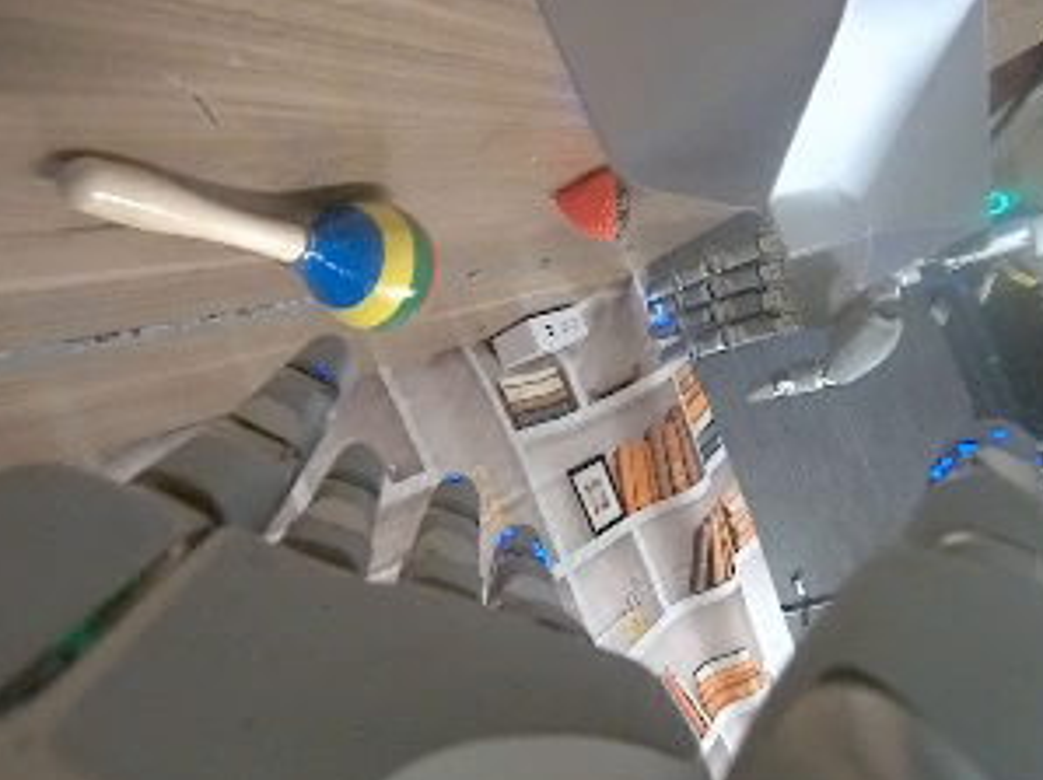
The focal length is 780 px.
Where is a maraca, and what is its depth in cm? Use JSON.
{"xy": [365, 260], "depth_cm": 33.6}
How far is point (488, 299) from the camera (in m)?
0.766
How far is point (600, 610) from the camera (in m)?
1.015
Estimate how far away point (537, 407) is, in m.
1.056
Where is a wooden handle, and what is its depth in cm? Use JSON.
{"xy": [117, 194], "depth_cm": 23.7}
